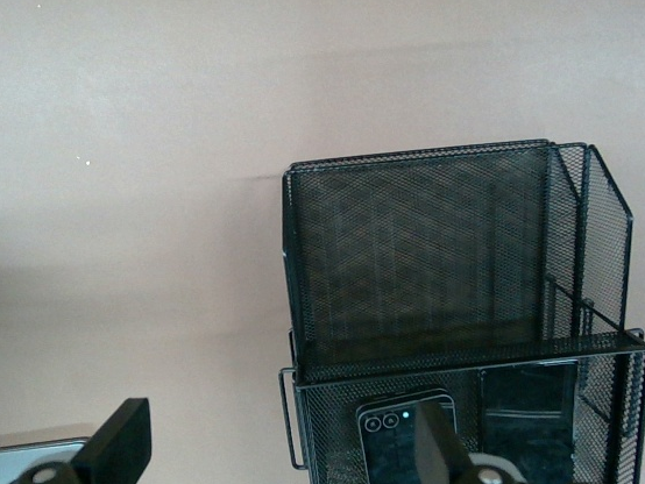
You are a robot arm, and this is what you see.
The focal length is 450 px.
closer: the point at (270, 301) or the small squarish black phone at (398, 440): The small squarish black phone at (398, 440).
3D distance between the long black slab phone at (531, 414) and the point at (385, 386): 11.4 cm.
the point at (587, 276) depth from viewpoint: 36.9 cm.
the long black slab phone at (531, 414) distance from lens: 33.4 cm.
distance the point at (107, 391) to the small squarish black phone at (398, 440): 32.1 cm.
d(the point at (398, 471), the point at (183, 464)): 28.0 cm.
the point at (398, 471) camera depth: 34.0 cm.
depth at the point at (183, 464): 50.0 cm.
